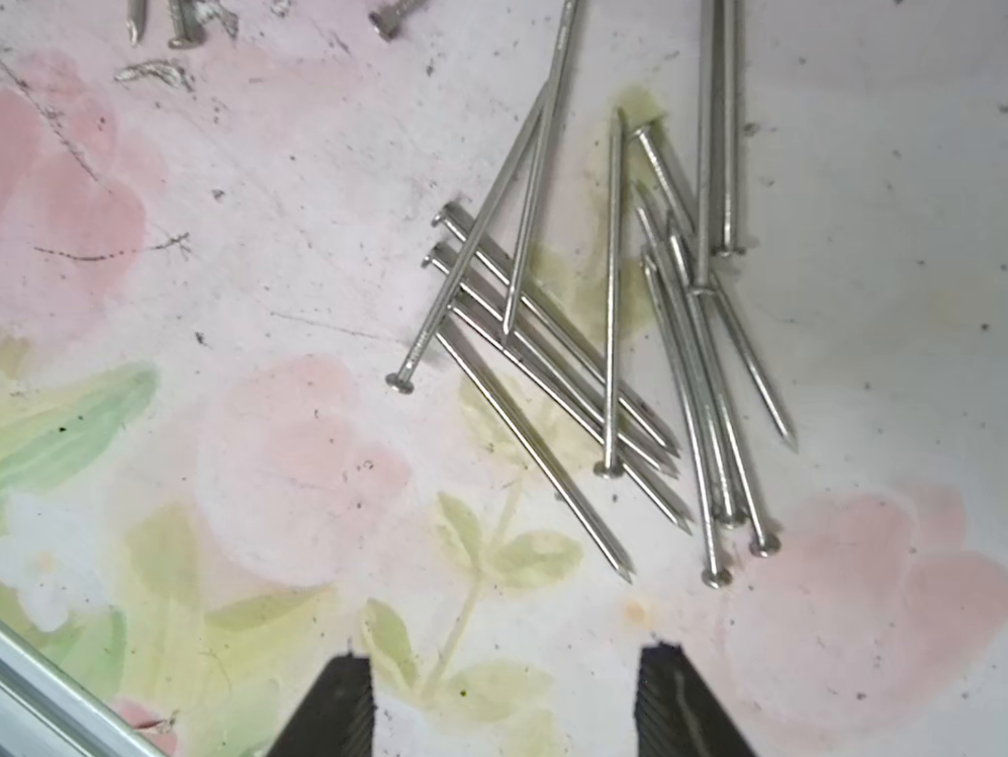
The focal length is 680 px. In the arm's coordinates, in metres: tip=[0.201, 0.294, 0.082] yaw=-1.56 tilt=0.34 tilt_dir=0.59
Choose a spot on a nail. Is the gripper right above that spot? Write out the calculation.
Nail: at (483, 380)
Going straight down, the gripper lands at: (556, 474)
Gap right in the picture ≈ -0.018 m
Gap up in the picture ≈ 0.021 m
Picture right, in the arm's axes = (cos(yaw), sin(yaw)) = (cos(-1.56), sin(-1.56)) = (0.011, -1.000)
Picture up, in the arm's axes = (-sin(yaw), cos(yaw)) = (1.000, 0.011)
Move = gap right · picture right + gap up · picture up = -0.018 · (0.011, -1.000) + 0.021 · (1.000, 0.011) = (0.021, 0.018) m
New position = tip + move = (0.201, 0.294) + (0.021, 0.018) = (0.222, 0.312) m
Distance to move = √(0.021² + 0.018²) = 0.028 m
Lined up (within 0.02 m)? 0.028 ≥ 0.02, so no
